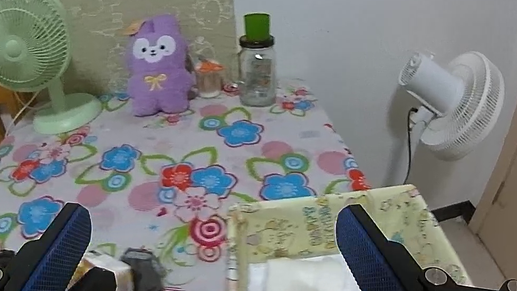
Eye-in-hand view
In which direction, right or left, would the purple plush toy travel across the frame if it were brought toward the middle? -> right
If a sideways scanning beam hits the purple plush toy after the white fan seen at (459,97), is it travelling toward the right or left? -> left
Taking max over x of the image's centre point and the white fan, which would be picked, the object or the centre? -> the object
